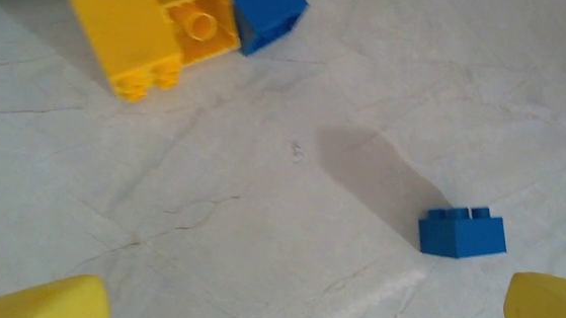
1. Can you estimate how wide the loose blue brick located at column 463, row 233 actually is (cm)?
2.6 cm
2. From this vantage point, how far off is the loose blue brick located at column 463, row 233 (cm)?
19.8 cm
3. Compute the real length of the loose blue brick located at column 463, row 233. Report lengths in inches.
1.7 in
